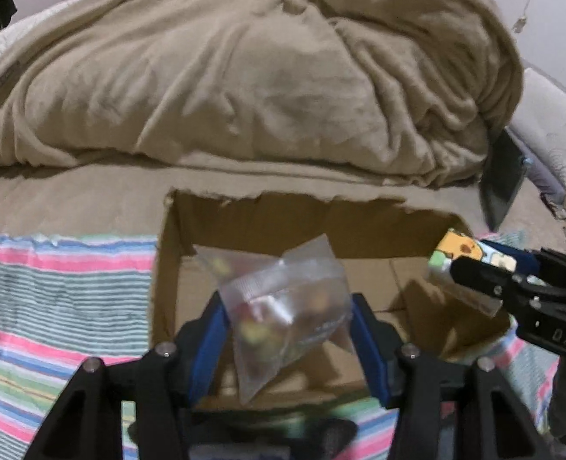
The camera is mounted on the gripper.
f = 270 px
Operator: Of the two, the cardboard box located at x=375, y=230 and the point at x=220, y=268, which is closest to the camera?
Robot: the point at x=220, y=268
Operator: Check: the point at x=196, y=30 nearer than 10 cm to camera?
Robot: nope
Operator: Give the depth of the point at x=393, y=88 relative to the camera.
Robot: 30.8 cm
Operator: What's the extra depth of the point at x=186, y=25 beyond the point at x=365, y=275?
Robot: 5.7 cm
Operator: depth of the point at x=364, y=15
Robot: 31.1 cm
